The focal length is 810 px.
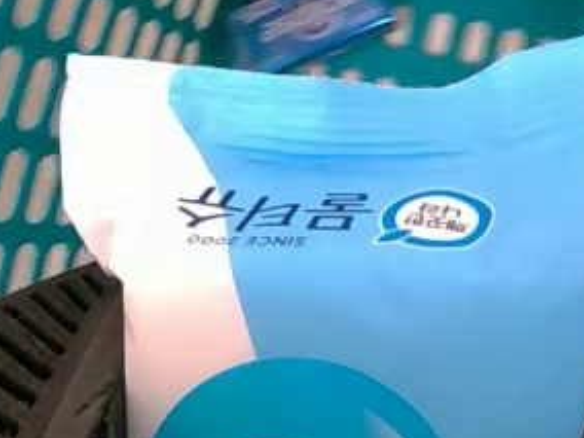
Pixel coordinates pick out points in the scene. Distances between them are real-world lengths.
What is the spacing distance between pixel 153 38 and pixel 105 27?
36mm

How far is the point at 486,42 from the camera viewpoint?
0.39m

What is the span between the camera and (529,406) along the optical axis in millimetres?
86

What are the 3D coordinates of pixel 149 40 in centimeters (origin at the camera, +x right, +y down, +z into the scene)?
(-6.0, -7.7, 35.8)

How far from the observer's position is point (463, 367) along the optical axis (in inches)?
3.43

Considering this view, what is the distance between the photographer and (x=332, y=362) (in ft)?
0.30

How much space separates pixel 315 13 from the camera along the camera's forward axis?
382mm

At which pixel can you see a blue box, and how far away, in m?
(311,15), 0.383 m

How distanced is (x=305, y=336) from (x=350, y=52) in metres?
0.32

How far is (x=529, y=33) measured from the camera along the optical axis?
0.38m

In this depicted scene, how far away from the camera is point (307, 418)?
0.09 meters

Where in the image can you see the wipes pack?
[373,151]

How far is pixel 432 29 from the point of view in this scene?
15.45 inches

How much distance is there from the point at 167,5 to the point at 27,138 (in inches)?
3.88

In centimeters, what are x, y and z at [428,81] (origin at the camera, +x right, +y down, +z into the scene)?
(6.8, -6.8, 39.3)
